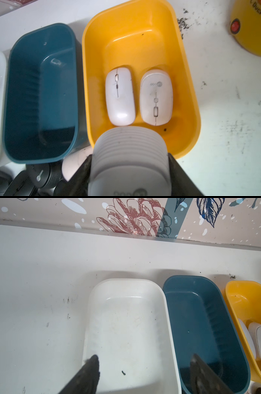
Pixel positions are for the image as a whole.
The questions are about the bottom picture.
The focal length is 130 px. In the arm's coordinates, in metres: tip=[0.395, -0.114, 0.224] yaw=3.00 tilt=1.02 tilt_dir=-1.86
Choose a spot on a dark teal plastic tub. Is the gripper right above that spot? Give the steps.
Dark teal plastic tub: at (189, 277)
Going straight down, the gripper lands at: (121, 365)
Gap right in the image ≈ 0.159 m
Gap up in the image ≈ 0.189 m
Image right, in the arm's axes = (cos(yaw), sin(yaw)) = (cos(3.00), sin(3.00)) = (-0.990, 0.141)
Image up, in the arm's axes = (-sin(yaw), cos(yaw)) = (-0.141, -0.990)
Move = gap right × image right + gap up × image up = 0.159 × (-0.990, 0.141) + 0.189 × (-0.141, -0.990) = (-0.184, -0.165) m
Goal = tip + move = (0.395, -0.114) + (-0.184, -0.165) = (0.211, -0.279) m
Length of the move = √((-0.184)² + (-0.165)²) = 0.247 m
Lined up (within 0.02 m)? 0.247 ≥ 0.02, so no
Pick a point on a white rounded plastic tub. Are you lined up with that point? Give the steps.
White rounded plastic tub: at (126, 281)
Going straight down, the gripper lands at: (121, 365)
Gap right in the image ≈ -0.005 m (measured parallel to the ground, though from here the point appears right of the landing spot)
Gap up in the image ≈ 0.157 m
Image right, in the arm's axes = (cos(yaw), sin(yaw)) = (cos(3.00), sin(3.00)) = (-0.990, 0.141)
Image up, in the arm's axes = (-sin(yaw), cos(yaw)) = (-0.141, -0.990)
Move = gap right × image right + gap up × image up = -0.005 × (-0.990, 0.141) + 0.157 × (-0.141, -0.990) = (-0.017, -0.156) m
Goal = tip + move = (0.395, -0.114) + (-0.017, -0.156) = (0.378, -0.270) m
Length of the move = √((-0.017)² + (-0.156)²) = 0.157 m
Lined up (within 0.02 m)? 0.157 ≥ 0.02, so no
